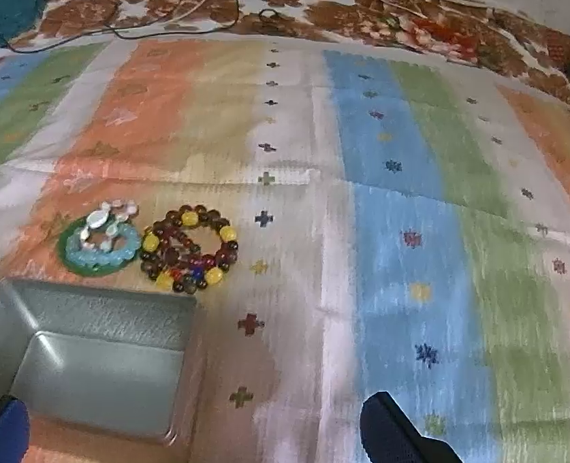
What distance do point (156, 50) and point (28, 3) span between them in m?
0.477

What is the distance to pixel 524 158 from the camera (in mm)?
538

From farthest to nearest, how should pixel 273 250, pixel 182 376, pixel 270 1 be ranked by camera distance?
1. pixel 270 1
2. pixel 273 250
3. pixel 182 376

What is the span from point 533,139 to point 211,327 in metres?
0.590

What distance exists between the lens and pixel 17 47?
2.295 ft

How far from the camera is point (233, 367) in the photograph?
0.897ft

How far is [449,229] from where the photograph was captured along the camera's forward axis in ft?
1.320

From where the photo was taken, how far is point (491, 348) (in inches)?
12.39

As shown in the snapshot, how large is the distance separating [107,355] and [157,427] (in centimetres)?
6.8

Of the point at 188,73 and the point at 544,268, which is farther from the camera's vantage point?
the point at 188,73

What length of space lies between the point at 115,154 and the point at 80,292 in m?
0.244

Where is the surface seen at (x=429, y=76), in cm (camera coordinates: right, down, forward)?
(26.2, -27.4, 67.6)

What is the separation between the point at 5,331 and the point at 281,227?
9.59 inches

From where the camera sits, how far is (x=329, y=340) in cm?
30.0

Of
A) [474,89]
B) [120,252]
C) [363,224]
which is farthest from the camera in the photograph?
[474,89]

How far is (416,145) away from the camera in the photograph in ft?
1.654

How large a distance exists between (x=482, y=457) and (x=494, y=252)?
20.9 centimetres

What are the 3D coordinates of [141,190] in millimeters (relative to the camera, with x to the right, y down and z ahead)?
(-140, -43, 399)

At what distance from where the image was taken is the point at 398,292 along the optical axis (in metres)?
0.343

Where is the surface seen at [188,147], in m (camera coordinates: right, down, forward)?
(-0.104, -0.095, 0.454)

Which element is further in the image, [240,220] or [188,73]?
[188,73]

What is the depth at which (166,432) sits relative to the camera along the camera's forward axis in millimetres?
178

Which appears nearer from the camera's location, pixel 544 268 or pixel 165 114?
pixel 544 268
